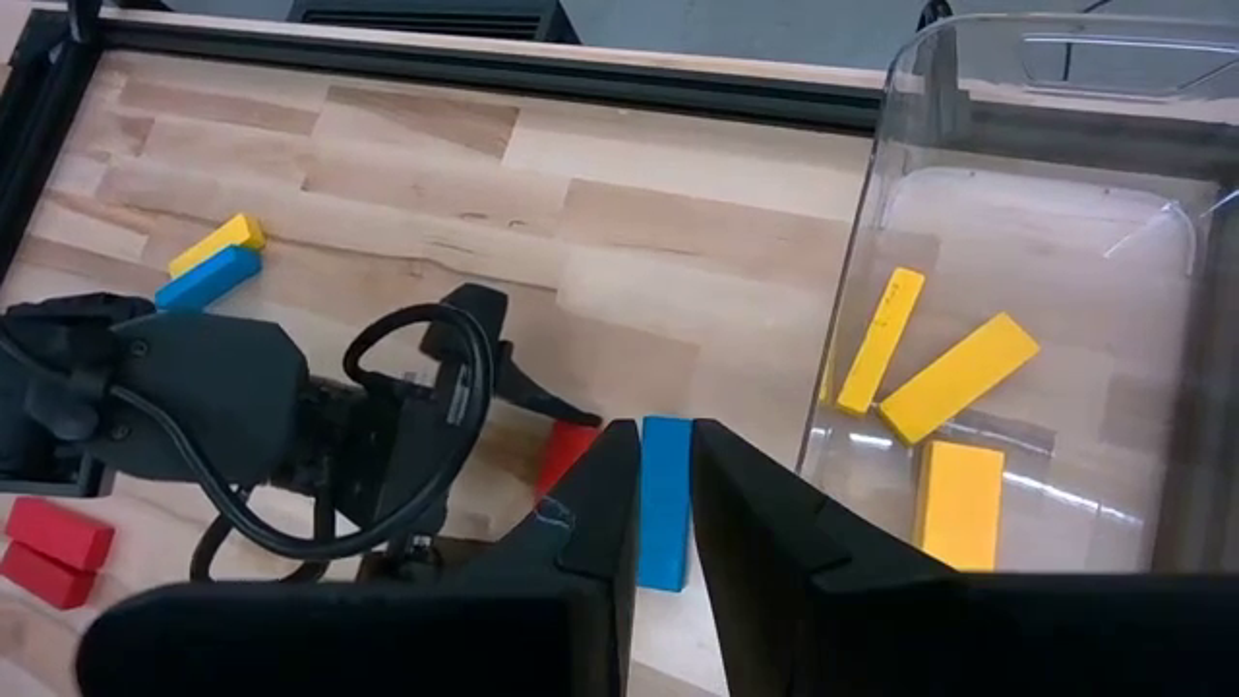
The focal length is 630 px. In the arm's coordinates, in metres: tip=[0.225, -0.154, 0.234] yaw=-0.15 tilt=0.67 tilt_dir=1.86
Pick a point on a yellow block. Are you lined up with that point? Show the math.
Yellow block: at (982, 359)
Spot straight below the gripper: (785, 478)
Offset right in the picture ≈ 0.098 m
Offset up in the picture ≈ 0.056 m
Picture right, in the arm's axes = (cos(yaw), sin(yaw)) = (cos(-0.15), sin(-0.15)) = (0.989, -0.149)
Picture up, in the arm's axes = (-sin(yaw), cos(yaw)) = (0.149, 0.989)
Move = offset right × picture right + offset up × picture up = 0.098 × (0.989, -0.149) + 0.056 × (0.149, 0.989) = (0.105, 0.041) m
Target = tip + move = (0.225, -0.154) + (0.105, 0.041) = (0.330, -0.113) m
Distance to move = √(0.105² + 0.041²) = 0.113 m
Lined up (within 0.02 m)? 0.113 ≥ 0.02, so no
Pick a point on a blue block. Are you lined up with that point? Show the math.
Blue block: at (664, 428)
Spot straight below the gripper: (785, 478)
Offset right in the picture ≈ -0.062 m
Offset up in the picture ≈ 0.027 m
Picture right, in the arm's axes = (cos(yaw), sin(yaw)) = (cos(-0.15), sin(-0.15)) = (0.989, -0.149)
Picture up, in the arm's axes = (-sin(yaw), cos(yaw)) = (0.149, 0.989)
Move = offset right × picture right + offset up × picture up = -0.062 × (0.989, -0.149) + 0.027 × (0.149, 0.989) = (-0.057, 0.036) m
Target = tip + move = (0.225, -0.154) + (-0.057, 0.036) = (0.168, -0.118) m
Distance to move = √((-0.057)² + 0.036²) = 0.067 m
Lined up (within 0.02 m)? 0.067 ≥ 0.02, so no
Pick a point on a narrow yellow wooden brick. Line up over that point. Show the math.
Narrow yellow wooden brick: at (905, 283)
Spot straight below the gripper: (785, 478)
Offset right in the picture ≈ 0.066 m
Offset up in the picture ≈ 0.095 m
Picture right, in the arm's axes = (cos(yaw), sin(yaw)) = (cos(-0.15), sin(-0.15)) = (0.989, -0.149)
Picture up, in the arm's axes = (-sin(yaw), cos(yaw)) = (0.149, 0.989)
Move = offset right × picture right + offset up × picture up = 0.066 × (0.989, -0.149) + 0.095 × (0.149, 0.989) = (0.079, 0.084) m
Target = tip + move = (0.225, -0.154) + (0.079, 0.084) = (0.304, -0.070) m
Distance to move = √(0.079² + 0.084²) = 0.115 m
Lined up before moving (within 0.02 m)? 0.115 ≥ 0.02, so no
